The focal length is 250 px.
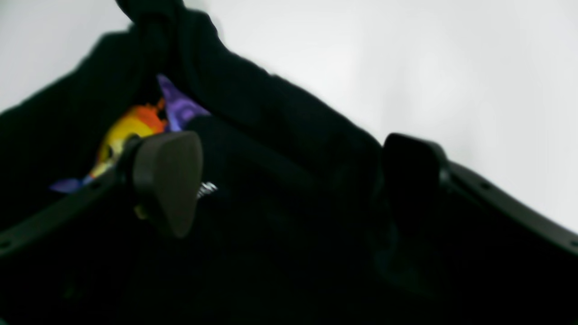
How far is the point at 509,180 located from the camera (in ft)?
0.654

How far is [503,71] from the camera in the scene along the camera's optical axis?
23.2cm

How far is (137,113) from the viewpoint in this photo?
232 millimetres

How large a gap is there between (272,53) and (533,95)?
25.1 cm

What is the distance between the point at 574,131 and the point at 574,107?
2.4 cm

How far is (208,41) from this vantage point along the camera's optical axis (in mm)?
261

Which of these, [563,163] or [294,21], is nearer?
[563,163]

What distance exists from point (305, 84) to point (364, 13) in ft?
0.368

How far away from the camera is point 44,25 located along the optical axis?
0.334 m

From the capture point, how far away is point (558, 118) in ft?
0.692

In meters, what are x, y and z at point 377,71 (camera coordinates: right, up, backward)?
(0.088, 0.092, -0.249)

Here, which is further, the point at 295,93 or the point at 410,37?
the point at 410,37

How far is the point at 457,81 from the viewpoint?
23.4 cm

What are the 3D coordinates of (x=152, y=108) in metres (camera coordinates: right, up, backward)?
(-0.130, 0.052, -0.236)

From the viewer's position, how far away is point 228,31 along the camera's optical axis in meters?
0.293

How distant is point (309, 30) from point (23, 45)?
1.264 ft

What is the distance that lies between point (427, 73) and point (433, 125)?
2.23 inches

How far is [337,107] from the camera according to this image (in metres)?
0.242

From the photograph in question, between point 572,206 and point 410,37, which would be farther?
point 410,37

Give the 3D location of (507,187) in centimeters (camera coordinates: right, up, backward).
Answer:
(17.6, -2.0, -19.8)

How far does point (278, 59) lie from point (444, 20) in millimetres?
180
